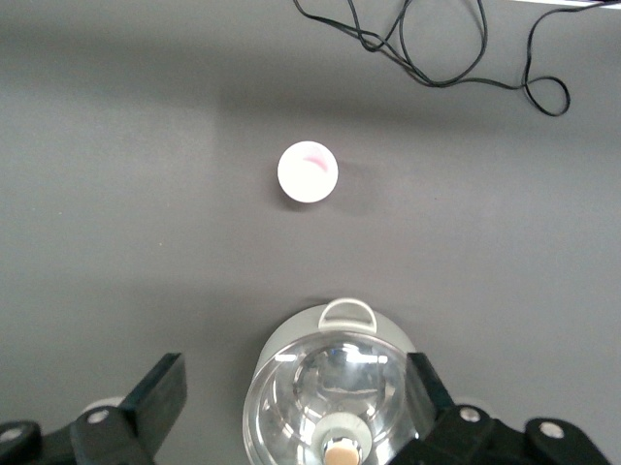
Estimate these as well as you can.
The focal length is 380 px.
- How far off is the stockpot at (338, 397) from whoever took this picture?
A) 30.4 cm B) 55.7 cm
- B
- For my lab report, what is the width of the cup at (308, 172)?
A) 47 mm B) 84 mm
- B
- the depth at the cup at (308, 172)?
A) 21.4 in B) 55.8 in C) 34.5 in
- A
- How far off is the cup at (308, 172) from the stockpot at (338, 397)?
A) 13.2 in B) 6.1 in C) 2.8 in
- A
